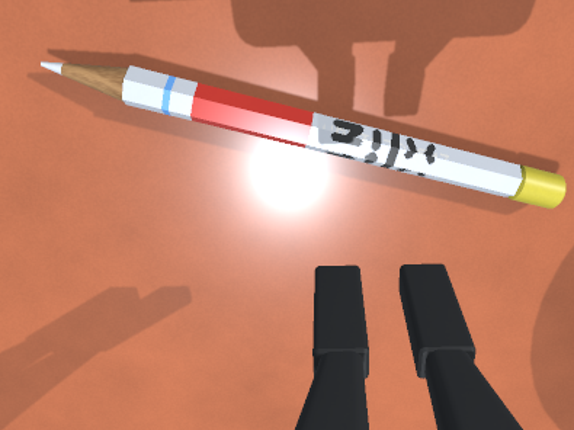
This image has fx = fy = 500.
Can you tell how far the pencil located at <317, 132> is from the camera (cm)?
13.2 cm
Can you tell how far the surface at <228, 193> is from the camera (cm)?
15.1 cm
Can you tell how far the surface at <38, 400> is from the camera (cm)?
19.1 cm
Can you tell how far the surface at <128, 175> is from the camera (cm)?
14.9 cm
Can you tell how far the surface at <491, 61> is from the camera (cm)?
13.1 cm
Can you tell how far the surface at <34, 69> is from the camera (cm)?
13.7 cm
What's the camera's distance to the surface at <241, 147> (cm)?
14.5 cm
